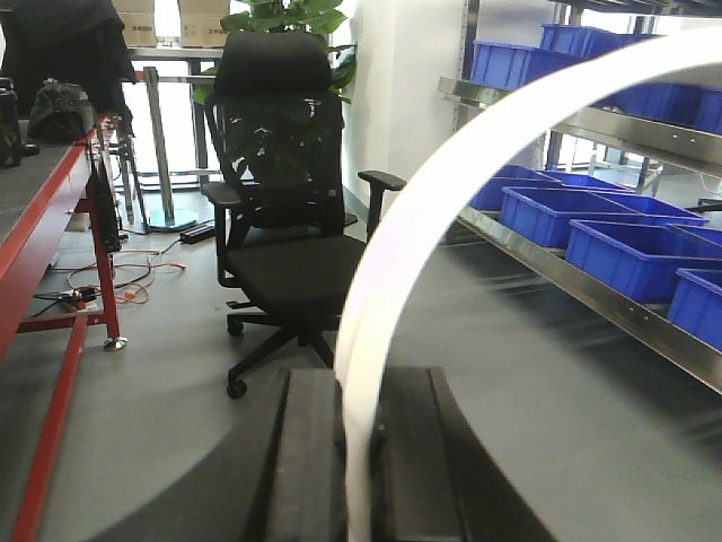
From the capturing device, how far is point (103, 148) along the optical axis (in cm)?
186.6

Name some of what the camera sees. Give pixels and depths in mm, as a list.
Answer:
- blue bins (632, 254): 1695 mm
- white curved PVC pipe (474, 158): 95 mm

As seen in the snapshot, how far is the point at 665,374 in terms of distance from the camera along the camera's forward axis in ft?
6.474

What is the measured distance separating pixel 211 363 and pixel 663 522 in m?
1.401

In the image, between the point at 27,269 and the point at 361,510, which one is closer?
the point at 361,510

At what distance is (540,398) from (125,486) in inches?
49.76

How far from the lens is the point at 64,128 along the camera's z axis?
1631mm

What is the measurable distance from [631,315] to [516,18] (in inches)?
63.67

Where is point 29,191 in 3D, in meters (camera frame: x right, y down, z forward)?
(-0.694, -0.122, 1.235)

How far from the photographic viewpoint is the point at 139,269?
2584 mm

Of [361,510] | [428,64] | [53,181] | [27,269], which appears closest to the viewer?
[361,510]

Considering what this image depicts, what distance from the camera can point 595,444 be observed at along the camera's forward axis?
1645 millimetres

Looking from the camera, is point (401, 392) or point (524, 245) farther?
point (524, 245)

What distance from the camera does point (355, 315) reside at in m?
0.096

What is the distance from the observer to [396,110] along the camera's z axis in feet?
8.721

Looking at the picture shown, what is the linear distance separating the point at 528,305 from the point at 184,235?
171.6 centimetres

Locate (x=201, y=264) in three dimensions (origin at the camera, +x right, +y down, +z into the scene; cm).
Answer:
(-68.9, 8.5, 265.2)

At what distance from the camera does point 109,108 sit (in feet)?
7.119
